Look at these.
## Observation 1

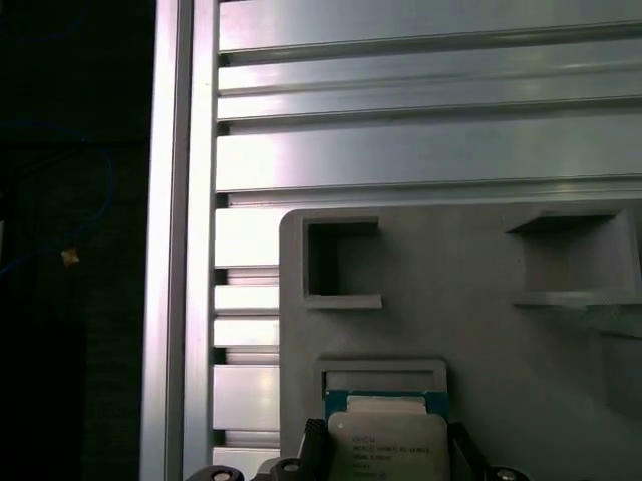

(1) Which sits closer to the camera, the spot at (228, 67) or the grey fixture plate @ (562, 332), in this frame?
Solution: the grey fixture plate @ (562, 332)
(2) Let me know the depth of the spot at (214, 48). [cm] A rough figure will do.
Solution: 22 cm
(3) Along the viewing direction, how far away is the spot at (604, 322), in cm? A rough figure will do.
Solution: 18 cm
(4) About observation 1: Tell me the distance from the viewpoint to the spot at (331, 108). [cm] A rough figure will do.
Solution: 21 cm
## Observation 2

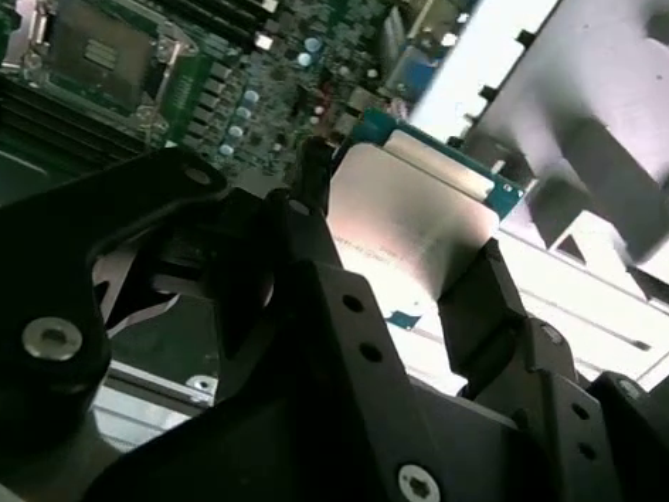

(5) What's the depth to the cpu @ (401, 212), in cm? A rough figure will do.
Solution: 14 cm
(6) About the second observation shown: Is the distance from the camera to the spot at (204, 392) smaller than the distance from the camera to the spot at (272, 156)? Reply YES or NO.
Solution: YES
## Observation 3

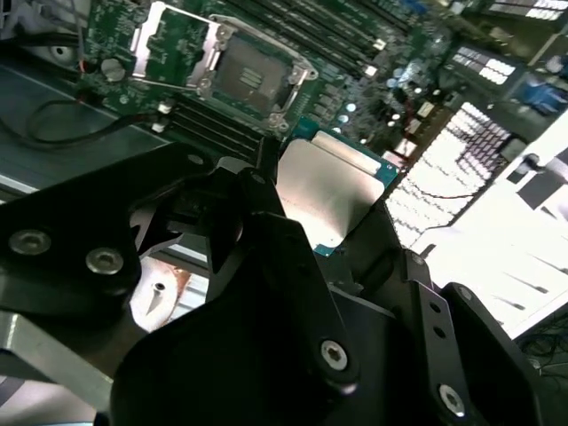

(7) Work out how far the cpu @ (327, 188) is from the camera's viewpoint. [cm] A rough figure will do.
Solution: 14 cm
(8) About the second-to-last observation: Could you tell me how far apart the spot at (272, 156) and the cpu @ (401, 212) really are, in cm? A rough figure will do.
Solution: 24 cm
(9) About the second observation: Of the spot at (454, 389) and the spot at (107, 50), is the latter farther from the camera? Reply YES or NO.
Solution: NO
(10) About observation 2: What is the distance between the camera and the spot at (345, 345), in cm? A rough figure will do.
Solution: 8 cm
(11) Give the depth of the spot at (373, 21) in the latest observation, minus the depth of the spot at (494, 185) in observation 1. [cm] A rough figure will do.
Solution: 9 cm
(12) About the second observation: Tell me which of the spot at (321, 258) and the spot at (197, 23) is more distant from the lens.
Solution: the spot at (197, 23)
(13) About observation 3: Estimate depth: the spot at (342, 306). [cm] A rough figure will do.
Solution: 9 cm
